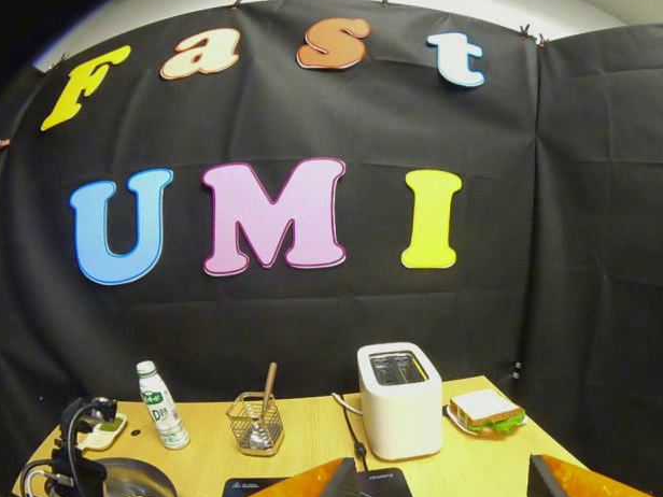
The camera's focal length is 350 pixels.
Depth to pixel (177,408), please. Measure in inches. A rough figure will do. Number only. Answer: 29
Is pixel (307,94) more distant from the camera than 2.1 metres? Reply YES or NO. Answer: NO
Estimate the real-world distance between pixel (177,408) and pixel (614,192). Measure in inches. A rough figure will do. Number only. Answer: 53
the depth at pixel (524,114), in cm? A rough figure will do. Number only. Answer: 102
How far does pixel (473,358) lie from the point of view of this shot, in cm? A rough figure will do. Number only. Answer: 96
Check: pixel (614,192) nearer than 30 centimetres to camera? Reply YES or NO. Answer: NO
